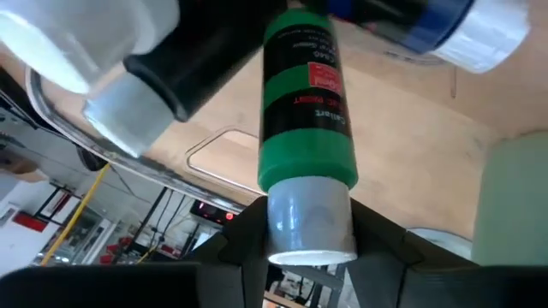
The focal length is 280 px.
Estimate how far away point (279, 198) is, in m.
0.08
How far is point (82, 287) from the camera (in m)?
0.04
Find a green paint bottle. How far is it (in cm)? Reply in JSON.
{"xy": [306, 158], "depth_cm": 8.3}
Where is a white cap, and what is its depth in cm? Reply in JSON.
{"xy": [311, 230], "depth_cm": 7.6}
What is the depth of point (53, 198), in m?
4.10
